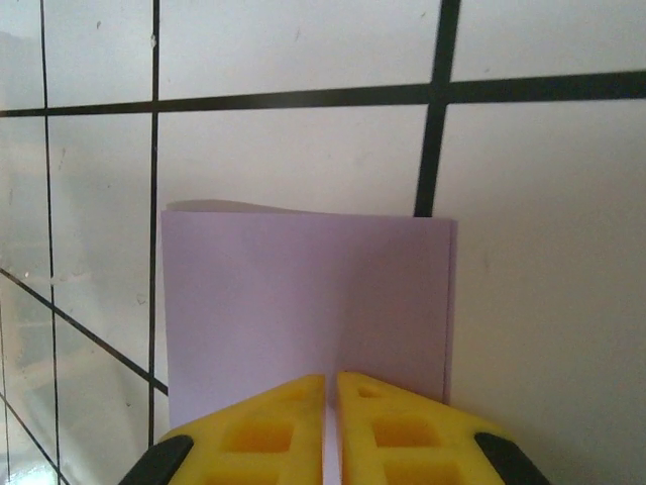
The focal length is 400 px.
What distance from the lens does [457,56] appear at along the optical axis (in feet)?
0.235

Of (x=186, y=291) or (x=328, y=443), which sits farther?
(x=186, y=291)

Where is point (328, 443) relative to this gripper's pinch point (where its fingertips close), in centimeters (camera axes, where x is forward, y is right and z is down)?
(0.5, -0.1, 1.4)

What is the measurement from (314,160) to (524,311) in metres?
0.055

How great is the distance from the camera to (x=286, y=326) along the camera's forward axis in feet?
0.337

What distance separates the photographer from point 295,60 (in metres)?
0.095

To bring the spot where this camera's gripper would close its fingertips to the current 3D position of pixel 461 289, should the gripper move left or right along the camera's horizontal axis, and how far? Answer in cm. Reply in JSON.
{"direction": "right", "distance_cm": 2.4}

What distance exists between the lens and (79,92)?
0.168 metres

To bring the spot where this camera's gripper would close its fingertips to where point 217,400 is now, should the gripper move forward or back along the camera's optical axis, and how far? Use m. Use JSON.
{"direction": "forward", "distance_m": 0.031}

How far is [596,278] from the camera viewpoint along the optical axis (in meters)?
0.062

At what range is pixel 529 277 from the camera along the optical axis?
0.222ft

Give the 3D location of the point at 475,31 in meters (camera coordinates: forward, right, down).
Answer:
(0.069, 0.027, -0.038)

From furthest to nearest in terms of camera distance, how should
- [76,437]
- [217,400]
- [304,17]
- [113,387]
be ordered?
[76,437] → [113,387] → [217,400] → [304,17]

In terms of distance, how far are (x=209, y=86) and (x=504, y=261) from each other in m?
0.093

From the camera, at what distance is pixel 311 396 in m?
0.078

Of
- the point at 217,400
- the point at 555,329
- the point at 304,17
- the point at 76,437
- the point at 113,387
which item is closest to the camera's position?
the point at 555,329

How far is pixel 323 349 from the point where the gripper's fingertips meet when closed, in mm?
10

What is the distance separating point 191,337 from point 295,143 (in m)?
0.073

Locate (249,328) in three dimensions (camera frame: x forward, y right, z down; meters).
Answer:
(0.111, -0.020, 0.023)

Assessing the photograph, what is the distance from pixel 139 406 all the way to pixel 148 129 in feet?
0.355

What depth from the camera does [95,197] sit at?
16.7 cm

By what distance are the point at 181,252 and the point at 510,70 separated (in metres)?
0.103

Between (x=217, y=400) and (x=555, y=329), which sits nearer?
(x=555, y=329)

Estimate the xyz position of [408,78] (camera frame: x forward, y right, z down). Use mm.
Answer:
(78, 17, -33)

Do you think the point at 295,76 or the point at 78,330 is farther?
the point at 78,330

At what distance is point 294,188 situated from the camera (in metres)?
0.098

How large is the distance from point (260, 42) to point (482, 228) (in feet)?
0.237
